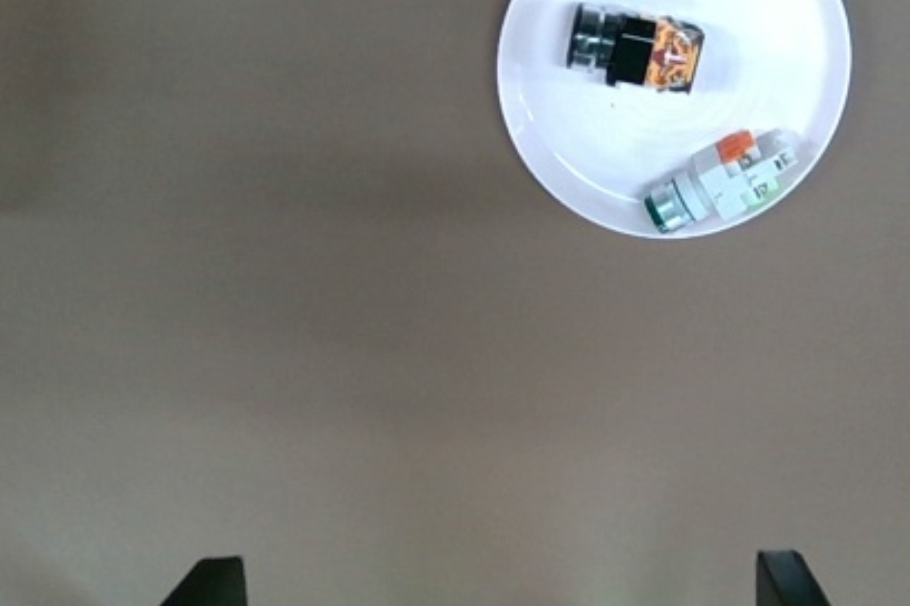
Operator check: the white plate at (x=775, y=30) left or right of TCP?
right
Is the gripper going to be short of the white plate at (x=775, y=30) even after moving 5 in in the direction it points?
yes
